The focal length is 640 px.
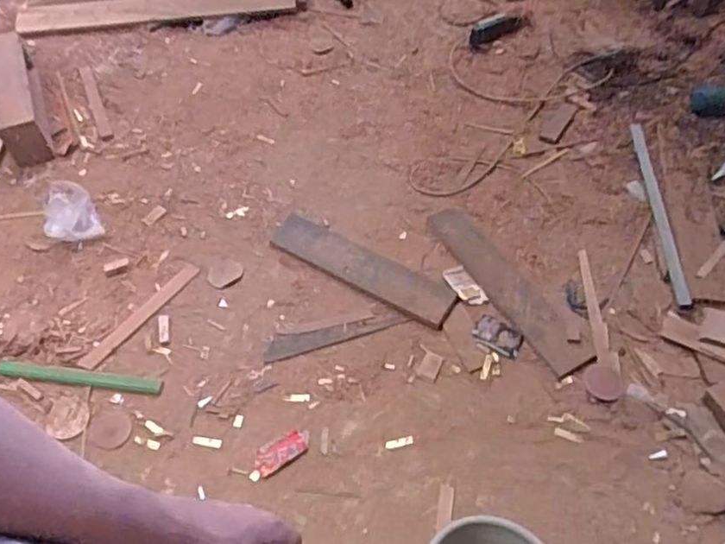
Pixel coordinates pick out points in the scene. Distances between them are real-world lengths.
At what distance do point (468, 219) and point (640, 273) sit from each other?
1.575 ft

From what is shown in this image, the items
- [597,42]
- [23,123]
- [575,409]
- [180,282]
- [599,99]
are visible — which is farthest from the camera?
[597,42]

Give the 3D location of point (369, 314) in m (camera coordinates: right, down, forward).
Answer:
(0.019, 0.107, 1.609)

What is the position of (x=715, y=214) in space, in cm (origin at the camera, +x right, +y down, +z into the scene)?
(99.7, -16.2, 180.8)

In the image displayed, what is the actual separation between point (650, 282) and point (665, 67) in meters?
0.974

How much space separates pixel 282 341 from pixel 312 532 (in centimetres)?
46.4

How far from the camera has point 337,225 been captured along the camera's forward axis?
1.837 metres

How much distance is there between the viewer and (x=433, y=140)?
2008 millimetres

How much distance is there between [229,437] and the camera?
1.449 meters

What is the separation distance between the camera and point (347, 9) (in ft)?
7.962

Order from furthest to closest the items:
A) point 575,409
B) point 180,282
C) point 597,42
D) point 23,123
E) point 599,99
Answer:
point 597,42 > point 599,99 > point 23,123 > point 180,282 > point 575,409

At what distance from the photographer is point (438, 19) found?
2.529 meters

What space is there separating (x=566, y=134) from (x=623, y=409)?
37.54 inches

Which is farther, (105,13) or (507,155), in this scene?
(105,13)

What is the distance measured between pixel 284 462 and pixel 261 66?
1.514 meters

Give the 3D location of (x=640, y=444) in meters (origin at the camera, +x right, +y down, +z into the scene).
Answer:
(0.612, 0.379, 1.408)

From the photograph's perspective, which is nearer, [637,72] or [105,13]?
[637,72]

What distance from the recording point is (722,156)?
6.345 ft

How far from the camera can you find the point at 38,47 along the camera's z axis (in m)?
2.328

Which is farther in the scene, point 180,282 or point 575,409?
point 180,282

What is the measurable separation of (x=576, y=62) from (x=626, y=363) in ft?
4.132

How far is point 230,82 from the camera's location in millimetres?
2245

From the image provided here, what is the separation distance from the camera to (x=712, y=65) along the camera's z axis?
2.141 meters
